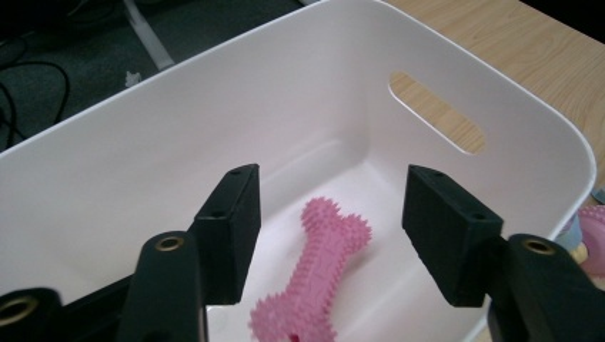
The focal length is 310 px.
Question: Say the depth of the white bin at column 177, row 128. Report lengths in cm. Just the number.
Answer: 19.8

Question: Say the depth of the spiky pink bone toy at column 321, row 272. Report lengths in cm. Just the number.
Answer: 21.7

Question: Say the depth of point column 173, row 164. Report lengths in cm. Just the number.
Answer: 21.5

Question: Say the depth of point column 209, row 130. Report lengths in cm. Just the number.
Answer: 21.6

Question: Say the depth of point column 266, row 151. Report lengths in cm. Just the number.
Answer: 27.4

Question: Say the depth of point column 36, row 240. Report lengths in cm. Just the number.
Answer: 16.9

